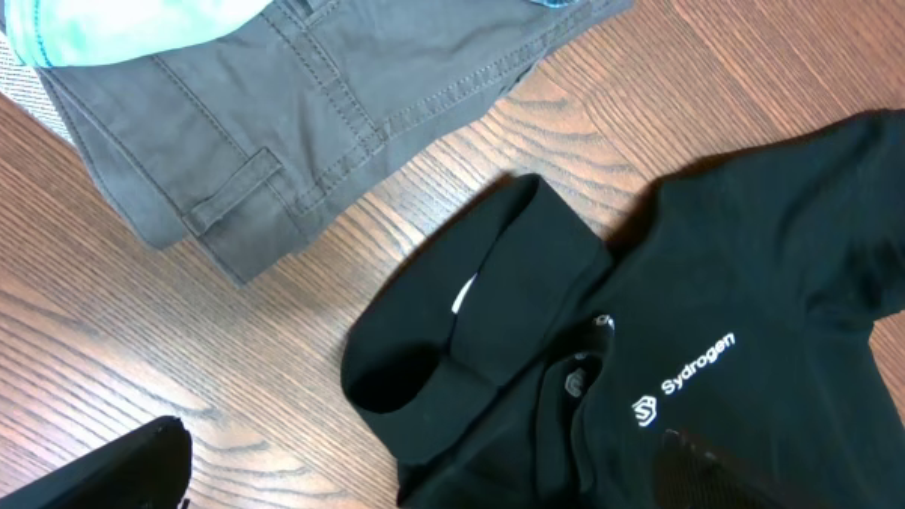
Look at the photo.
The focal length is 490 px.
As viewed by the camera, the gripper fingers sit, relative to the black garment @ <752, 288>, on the left.
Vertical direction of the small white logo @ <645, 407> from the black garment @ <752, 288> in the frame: down
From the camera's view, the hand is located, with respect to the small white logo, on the left.
